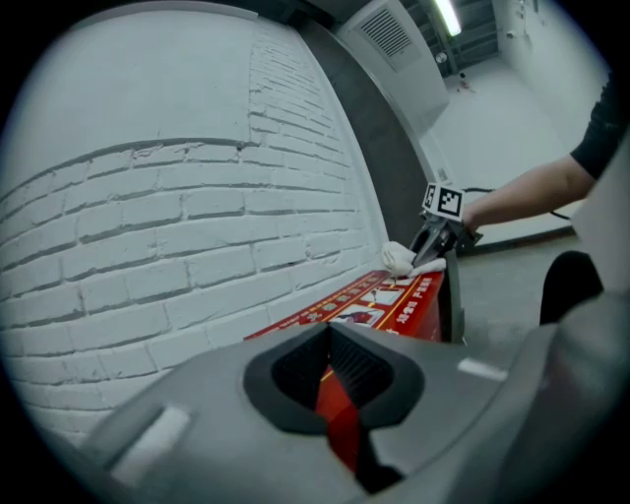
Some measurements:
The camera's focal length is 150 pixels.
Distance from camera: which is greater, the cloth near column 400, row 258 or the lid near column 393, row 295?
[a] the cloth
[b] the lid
[a]
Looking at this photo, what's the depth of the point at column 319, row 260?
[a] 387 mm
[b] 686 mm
[a]
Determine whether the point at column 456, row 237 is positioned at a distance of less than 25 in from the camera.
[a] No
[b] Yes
[b]
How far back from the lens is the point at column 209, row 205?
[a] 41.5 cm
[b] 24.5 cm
[b]
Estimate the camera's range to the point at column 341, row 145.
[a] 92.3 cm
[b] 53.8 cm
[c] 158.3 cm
[b]
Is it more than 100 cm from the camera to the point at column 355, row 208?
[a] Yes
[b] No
[b]
